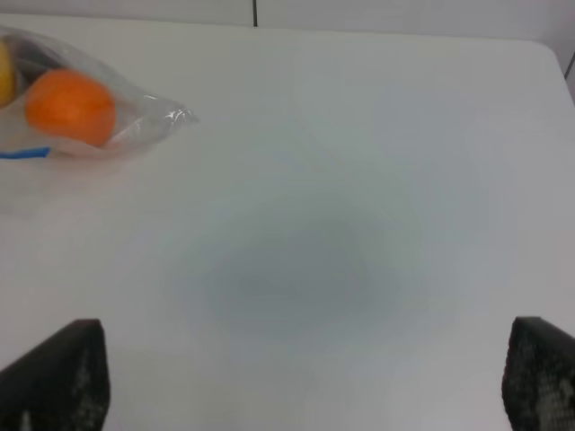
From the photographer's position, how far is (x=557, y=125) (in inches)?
20.39

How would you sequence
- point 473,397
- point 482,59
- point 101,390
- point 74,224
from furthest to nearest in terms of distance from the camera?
point 482,59 > point 74,224 > point 473,397 > point 101,390

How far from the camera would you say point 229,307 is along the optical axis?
396mm

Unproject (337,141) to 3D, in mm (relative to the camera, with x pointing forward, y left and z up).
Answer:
(512, -49, 74)

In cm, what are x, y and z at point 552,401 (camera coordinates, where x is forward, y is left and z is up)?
(10.1, -4.9, -3.4)

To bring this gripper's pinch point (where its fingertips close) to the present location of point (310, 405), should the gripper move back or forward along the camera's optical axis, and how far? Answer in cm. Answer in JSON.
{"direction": "forward", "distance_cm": 22.7}

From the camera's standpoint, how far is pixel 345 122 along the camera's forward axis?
1.735ft

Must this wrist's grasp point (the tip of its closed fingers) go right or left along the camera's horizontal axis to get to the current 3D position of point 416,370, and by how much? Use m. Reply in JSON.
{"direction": "right", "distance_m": 0.082}

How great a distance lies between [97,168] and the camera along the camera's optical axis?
1.627 ft

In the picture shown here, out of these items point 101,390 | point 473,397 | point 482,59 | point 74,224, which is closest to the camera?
point 101,390

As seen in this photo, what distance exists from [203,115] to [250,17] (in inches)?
6.82

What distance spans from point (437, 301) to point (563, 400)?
30.4 centimetres

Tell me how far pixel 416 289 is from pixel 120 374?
0.710 ft

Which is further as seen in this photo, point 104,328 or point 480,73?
point 480,73

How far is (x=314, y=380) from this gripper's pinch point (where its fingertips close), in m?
0.250

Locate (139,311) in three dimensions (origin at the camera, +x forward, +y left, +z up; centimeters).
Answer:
(39.6, 10.6, -6.7)

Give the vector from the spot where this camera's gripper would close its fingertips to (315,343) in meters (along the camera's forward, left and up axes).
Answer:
(0.255, -0.016, -0.055)

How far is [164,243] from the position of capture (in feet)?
1.430

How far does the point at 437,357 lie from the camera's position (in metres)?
0.366

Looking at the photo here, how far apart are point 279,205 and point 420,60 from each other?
258mm

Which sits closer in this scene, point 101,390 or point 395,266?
point 101,390

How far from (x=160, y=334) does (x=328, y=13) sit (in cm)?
42.2

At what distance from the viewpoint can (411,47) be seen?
0.611 m

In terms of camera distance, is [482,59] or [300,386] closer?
[300,386]

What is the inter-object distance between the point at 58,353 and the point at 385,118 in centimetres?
46.9

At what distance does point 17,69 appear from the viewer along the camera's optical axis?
502mm

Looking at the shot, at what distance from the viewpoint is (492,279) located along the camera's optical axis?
1.328 ft
